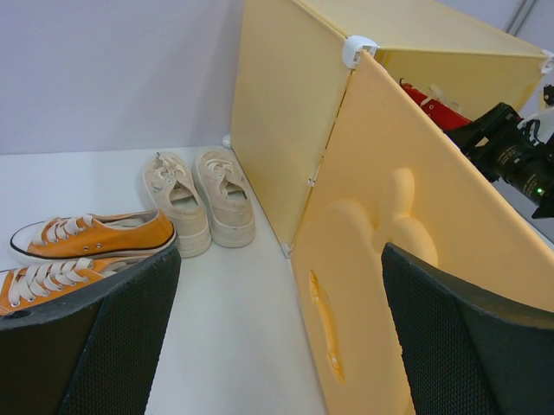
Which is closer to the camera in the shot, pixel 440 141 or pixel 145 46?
pixel 440 141

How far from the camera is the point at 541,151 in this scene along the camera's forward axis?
449mm

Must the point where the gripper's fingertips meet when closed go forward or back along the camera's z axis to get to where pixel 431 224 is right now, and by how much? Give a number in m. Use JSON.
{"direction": "forward", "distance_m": 0.099}

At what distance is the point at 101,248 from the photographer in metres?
0.475

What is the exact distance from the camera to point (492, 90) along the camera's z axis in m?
0.485

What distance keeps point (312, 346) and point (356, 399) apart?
11.2cm

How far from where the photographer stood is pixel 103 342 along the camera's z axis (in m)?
0.086

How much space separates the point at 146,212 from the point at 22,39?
0.362 metres

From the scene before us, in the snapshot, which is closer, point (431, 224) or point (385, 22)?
point (431, 224)

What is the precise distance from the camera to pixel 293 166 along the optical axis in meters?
0.498

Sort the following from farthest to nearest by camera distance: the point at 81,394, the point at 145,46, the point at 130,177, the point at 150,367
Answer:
the point at 130,177 → the point at 145,46 → the point at 150,367 → the point at 81,394

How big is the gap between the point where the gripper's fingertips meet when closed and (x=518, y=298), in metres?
0.138

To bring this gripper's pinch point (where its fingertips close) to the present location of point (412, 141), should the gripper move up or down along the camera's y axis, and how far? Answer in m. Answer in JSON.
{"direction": "up", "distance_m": 0.072}

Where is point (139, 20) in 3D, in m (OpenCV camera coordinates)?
(-0.245, -0.326, 0.578)

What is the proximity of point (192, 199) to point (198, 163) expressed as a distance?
127 millimetres

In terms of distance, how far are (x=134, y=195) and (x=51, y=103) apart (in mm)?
228

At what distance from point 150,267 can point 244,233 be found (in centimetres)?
46.5

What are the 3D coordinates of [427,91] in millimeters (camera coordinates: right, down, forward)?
(191, -155, 442)

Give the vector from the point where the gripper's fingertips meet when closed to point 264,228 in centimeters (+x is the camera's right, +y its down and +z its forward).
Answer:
(-3.1, 1.8, 48.5)

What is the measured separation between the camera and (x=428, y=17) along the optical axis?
52.3 cm

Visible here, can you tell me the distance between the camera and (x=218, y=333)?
474 millimetres

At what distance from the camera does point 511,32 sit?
2.783 ft

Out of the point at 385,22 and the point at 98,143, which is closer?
the point at 385,22

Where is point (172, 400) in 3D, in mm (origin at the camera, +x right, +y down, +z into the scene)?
(-131, 230, 403)

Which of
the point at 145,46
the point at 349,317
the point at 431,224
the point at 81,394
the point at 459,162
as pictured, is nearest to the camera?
the point at 81,394

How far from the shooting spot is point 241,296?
0.524 m
